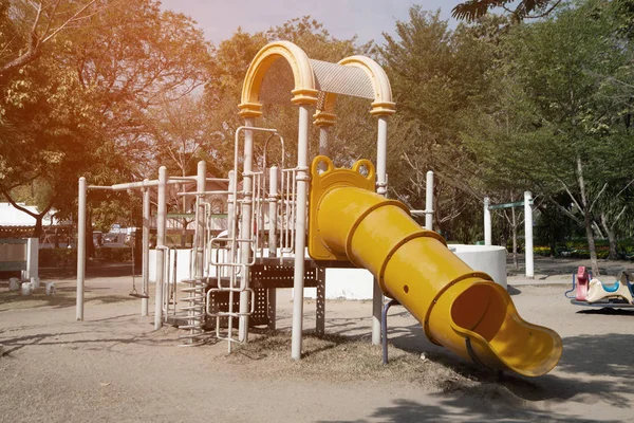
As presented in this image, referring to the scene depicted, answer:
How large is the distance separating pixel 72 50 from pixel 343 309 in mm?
18973

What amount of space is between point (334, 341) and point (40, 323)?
5.38 metres

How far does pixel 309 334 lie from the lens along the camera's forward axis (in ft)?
32.7

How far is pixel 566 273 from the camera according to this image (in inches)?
987

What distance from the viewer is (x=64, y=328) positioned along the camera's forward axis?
11.0 metres

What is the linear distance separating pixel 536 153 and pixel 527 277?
13.2 feet

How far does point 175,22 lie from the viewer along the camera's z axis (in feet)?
110

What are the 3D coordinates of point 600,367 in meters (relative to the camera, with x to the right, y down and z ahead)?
(3.35, 1.84, 8.19)

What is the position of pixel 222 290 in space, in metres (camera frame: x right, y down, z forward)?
(-1.21, 1.00, 8.84)

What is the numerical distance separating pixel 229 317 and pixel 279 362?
3.38 ft

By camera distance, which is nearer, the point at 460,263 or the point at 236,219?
the point at 460,263

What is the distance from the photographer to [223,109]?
29.8 metres

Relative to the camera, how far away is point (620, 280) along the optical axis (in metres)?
13.6

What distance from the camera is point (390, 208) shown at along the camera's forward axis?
778 cm

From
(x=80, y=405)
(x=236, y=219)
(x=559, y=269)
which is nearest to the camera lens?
(x=80, y=405)

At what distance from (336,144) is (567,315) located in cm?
1486

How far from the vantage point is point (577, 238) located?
141 ft

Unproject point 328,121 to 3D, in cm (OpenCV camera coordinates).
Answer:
(17, -137, 1048)

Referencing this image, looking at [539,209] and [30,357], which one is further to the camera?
[539,209]

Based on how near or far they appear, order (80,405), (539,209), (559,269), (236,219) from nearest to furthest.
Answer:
1. (80,405)
2. (236,219)
3. (559,269)
4. (539,209)

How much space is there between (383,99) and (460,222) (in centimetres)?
3413

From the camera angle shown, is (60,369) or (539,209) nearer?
(60,369)

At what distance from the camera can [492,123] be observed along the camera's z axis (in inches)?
1119
